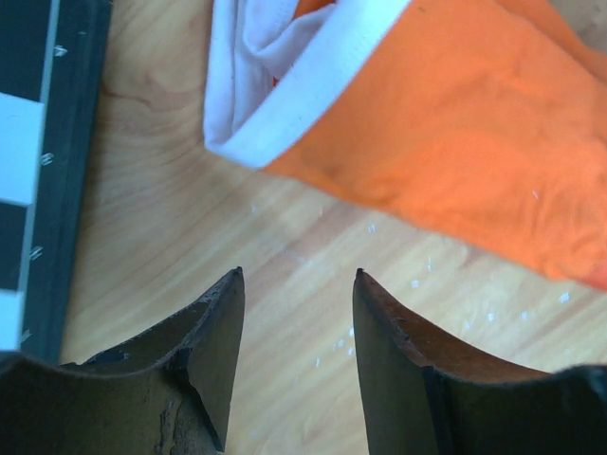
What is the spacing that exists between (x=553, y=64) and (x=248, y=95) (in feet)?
0.378

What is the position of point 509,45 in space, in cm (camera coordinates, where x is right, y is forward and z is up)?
(7.4, 14.6, 6.5)

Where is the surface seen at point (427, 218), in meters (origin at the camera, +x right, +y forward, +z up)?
(0.054, 0.177, 0.004)

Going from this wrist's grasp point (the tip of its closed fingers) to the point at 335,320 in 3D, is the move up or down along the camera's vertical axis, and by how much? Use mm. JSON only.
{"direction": "down", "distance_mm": 29}

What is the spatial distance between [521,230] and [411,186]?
0.056 metres

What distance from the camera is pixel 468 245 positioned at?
21.0cm

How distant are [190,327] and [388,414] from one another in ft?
0.155

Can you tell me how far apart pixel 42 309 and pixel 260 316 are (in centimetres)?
9.1

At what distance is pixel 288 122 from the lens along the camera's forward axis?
5.55 inches

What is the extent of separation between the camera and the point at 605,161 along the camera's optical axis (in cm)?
16.9

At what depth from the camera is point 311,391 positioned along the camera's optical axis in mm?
219

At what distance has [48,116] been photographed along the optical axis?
134mm

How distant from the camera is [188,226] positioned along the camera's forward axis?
17.7cm

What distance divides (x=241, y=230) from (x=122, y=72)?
7.8 centimetres

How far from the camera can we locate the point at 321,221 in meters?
0.189

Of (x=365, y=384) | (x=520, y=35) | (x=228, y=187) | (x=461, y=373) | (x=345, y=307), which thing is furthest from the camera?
(x=345, y=307)

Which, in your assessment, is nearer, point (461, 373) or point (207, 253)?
point (461, 373)

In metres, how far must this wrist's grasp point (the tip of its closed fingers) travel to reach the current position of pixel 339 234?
0.050

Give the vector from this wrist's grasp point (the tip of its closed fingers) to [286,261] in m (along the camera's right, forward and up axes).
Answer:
(-0.006, 0.043, 0.003)

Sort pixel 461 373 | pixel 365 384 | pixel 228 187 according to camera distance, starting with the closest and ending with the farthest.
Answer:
pixel 461 373 → pixel 365 384 → pixel 228 187

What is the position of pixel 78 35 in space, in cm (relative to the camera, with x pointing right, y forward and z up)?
(-7.1, 12.9, 6.1)

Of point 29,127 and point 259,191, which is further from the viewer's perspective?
point 259,191

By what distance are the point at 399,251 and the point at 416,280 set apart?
20mm

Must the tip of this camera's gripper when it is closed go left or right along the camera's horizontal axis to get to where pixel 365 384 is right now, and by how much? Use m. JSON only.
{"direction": "right", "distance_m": 0.020}

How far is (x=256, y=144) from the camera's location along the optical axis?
0.483 feet

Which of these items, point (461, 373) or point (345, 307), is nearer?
point (461, 373)

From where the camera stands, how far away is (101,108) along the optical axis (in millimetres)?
155
